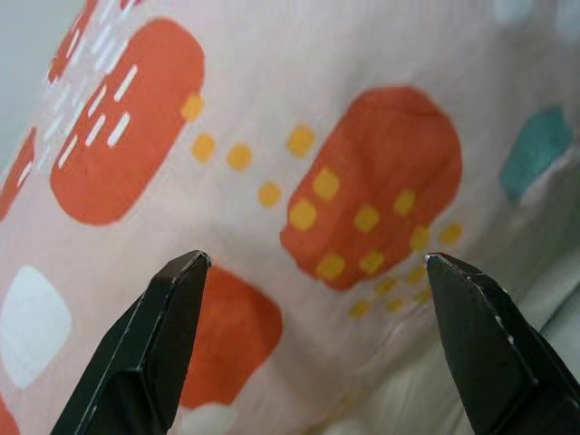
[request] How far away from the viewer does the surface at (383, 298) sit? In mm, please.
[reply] About 146 mm.
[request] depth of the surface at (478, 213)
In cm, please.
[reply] The camera is 13.5 cm from the surface at (478, 213).
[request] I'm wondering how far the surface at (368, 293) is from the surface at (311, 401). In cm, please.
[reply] Best guess: 5.9 cm.
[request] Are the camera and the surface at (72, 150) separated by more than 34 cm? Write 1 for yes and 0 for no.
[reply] 0
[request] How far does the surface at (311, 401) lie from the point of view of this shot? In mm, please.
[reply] I'd estimate 162 mm.
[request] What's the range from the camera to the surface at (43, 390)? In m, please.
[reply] It's about 0.150 m away.
